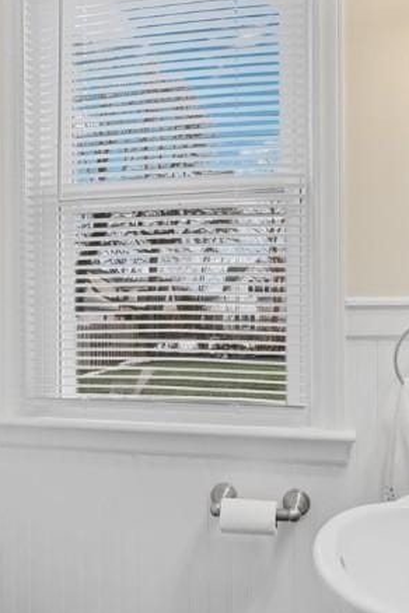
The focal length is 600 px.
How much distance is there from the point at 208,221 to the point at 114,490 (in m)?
0.70

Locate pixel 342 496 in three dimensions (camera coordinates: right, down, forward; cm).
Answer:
(31, 43, 132)

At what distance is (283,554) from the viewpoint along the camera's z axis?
1350mm

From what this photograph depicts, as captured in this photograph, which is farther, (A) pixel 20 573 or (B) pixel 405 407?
(A) pixel 20 573

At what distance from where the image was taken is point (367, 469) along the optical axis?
1.31 metres

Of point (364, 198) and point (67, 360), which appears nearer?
point (364, 198)

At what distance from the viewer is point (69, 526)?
4.94ft

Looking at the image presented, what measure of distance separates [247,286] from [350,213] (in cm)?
30

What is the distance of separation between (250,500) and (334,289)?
0.52 m

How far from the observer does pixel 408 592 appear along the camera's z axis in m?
0.95

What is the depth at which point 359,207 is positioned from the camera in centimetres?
134

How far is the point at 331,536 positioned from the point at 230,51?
44.8 inches

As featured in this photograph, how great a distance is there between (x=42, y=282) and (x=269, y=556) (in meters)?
0.89

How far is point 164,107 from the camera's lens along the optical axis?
1.52m

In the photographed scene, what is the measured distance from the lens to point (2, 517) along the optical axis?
157cm

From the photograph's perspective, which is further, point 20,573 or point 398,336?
point 20,573

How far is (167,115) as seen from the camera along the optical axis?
1.52 m

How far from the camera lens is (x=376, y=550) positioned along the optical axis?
0.98 m

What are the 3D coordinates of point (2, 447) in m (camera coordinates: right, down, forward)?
(-0.52, 0.36, 1.57)

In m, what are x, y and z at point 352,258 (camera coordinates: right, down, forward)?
(0.34, -0.11, 1.34)

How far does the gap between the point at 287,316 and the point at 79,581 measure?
0.84 metres
